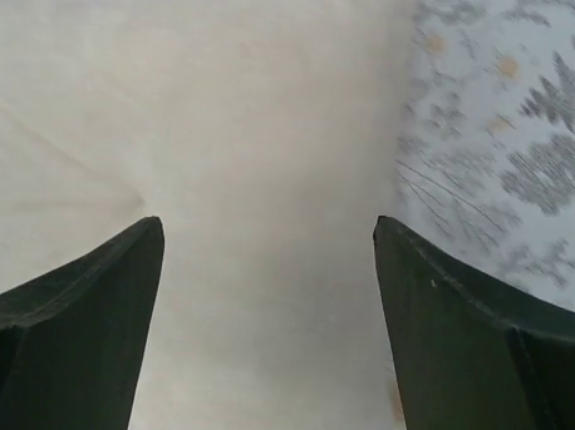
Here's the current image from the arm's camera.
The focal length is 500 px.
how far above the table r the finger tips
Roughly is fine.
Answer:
9 inches
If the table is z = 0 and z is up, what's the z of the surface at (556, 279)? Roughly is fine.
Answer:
0 inches
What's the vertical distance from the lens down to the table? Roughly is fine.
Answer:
15 inches
